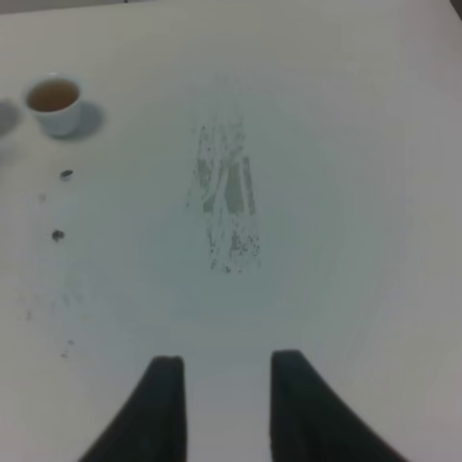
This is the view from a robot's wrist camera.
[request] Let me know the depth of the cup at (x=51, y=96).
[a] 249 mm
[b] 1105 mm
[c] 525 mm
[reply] [c]
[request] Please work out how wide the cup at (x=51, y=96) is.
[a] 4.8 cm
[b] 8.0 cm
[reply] [a]
